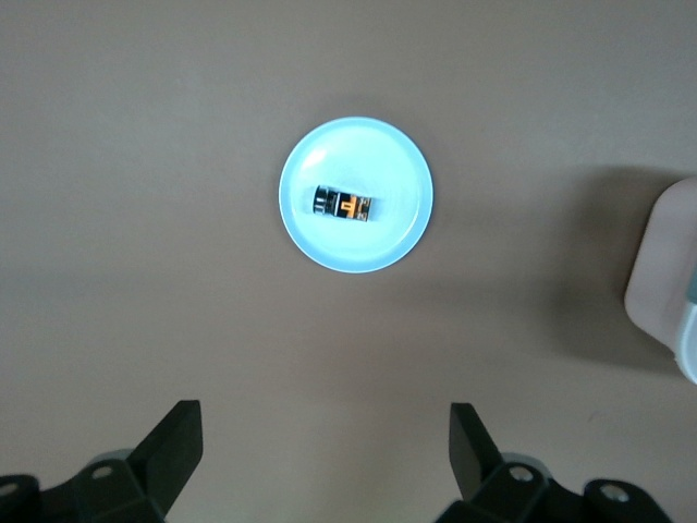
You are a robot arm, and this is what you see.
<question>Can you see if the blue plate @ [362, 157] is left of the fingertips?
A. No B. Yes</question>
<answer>A. No</answer>
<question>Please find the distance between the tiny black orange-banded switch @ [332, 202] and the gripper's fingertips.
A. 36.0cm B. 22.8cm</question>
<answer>A. 36.0cm</answer>
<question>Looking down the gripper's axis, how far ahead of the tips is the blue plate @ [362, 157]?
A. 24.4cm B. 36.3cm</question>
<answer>B. 36.3cm</answer>
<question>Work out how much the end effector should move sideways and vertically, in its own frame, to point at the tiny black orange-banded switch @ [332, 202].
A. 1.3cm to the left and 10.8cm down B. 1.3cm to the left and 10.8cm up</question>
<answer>B. 1.3cm to the left and 10.8cm up</answer>
